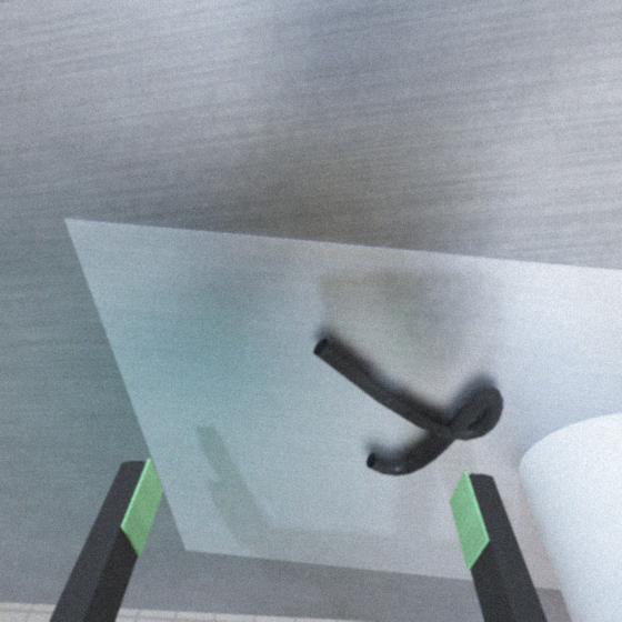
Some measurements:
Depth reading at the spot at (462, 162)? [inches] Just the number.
3.5
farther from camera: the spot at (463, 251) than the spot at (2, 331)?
no
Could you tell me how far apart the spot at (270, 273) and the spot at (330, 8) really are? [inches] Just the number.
2.4
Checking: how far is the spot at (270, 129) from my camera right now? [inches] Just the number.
3.4
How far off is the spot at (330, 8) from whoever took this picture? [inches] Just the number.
2.9
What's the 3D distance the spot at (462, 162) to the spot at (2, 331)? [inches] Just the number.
6.1
